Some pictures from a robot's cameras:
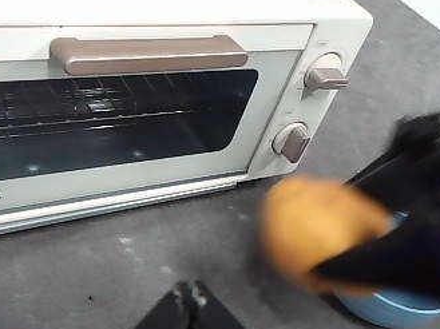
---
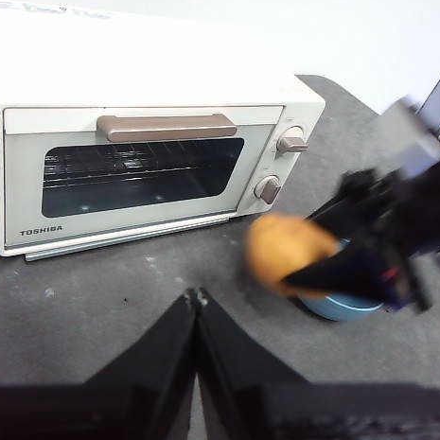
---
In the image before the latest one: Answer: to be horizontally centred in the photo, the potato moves left.
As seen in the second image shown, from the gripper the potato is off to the right.
